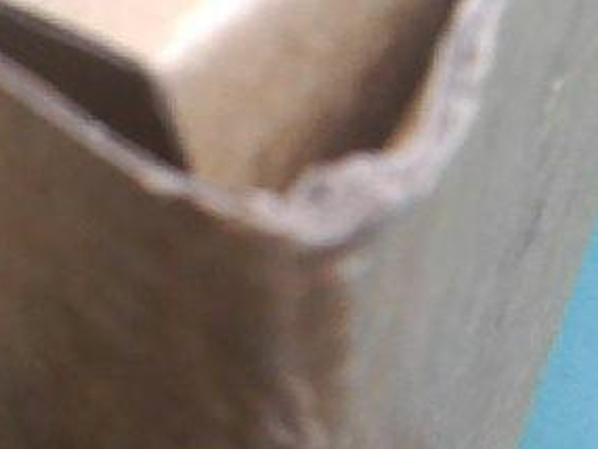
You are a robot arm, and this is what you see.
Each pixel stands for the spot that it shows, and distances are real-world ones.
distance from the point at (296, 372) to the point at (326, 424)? About 0.7 cm
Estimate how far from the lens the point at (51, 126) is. About 6.5 cm
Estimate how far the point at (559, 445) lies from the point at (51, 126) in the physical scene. About 20.4 cm
